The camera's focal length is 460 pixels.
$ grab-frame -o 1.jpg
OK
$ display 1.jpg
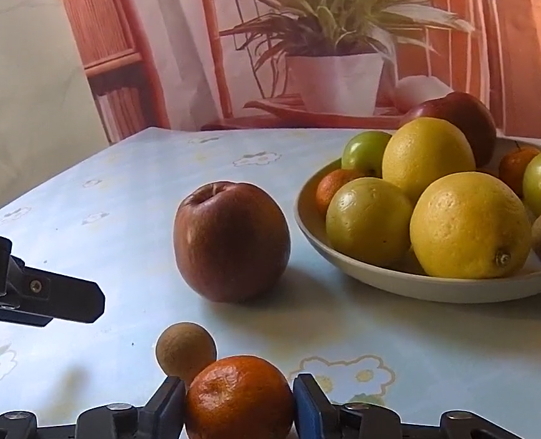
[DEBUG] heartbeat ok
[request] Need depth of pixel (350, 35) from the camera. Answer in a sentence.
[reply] Looking through the camera, pixel (350, 35) is about 553 mm away.
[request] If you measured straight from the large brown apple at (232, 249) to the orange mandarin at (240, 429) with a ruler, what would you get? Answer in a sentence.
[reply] distance from the large brown apple at (232, 249) to the orange mandarin at (240, 429) is roughly 116 mm
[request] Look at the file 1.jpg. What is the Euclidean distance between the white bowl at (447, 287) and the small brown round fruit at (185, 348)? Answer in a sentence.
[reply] Going straight from the white bowl at (447, 287) to the small brown round fruit at (185, 348) covers 113 mm.
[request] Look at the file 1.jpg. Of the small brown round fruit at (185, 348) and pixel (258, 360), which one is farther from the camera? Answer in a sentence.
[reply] Of pixel (258, 360) and the small brown round fruit at (185, 348), the camera is farther from the small brown round fruit at (185, 348).
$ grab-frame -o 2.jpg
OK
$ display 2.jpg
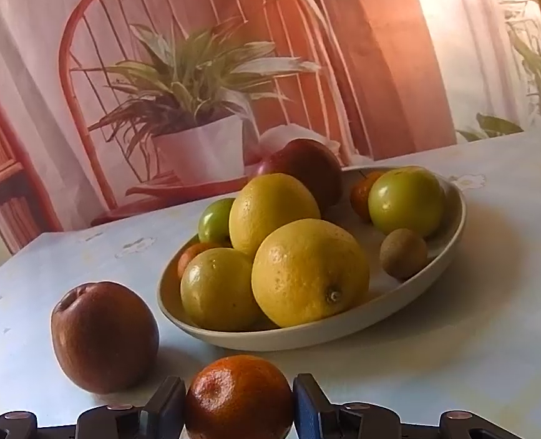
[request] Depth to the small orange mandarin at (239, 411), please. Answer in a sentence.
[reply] The small orange mandarin at (239, 411) appears at a camera distance of 113 mm.
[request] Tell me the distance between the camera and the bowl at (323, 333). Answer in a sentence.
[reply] From the viewpoint of this photo, the bowl at (323, 333) is 202 mm away.
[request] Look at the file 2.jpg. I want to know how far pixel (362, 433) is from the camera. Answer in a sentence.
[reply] Pixel (362, 433) has a depth from the camera of 82 mm.
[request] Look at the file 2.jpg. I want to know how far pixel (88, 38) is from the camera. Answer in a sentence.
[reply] The camera is separated from pixel (88, 38) by 590 mm.
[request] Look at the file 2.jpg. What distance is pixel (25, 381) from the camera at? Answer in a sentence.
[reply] Seen from the camera, pixel (25, 381) lies at a depth of 280 mm.
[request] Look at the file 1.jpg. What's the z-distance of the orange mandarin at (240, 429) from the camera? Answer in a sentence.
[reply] The depth at the orange mandarin at (240, 429) is 113 mm.
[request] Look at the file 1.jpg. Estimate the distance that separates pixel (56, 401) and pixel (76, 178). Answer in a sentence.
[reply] The straight-line distance between pixel (56, 401) and pixel (76, 178) is 393 mm.
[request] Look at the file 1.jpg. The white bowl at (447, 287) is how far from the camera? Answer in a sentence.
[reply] The distance from the camera to the white bowl at (447, 287) is 186 mm.
